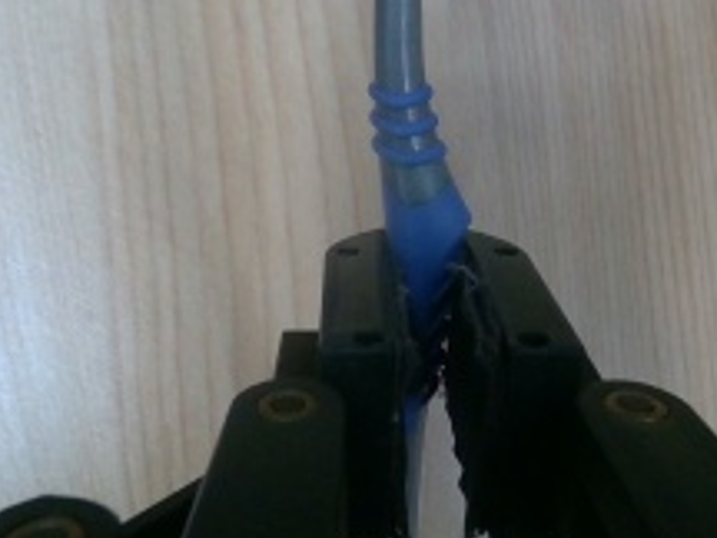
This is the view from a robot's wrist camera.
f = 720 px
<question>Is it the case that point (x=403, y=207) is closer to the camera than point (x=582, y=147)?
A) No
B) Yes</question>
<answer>B)</answer>
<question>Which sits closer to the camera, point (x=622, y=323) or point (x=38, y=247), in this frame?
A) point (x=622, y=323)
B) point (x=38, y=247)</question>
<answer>B)</answer>
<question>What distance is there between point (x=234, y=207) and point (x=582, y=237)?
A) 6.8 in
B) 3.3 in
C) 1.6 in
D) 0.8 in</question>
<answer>B)</answer>
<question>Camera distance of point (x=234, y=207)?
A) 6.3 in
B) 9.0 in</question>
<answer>A)</answer>
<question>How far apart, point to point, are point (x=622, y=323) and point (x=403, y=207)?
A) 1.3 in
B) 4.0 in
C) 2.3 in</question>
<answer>B)</answer>
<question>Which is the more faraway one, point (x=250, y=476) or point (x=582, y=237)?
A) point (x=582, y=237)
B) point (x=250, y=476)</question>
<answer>A)</answer>
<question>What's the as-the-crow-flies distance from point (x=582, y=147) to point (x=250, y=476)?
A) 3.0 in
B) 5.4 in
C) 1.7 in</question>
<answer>B)</answer>
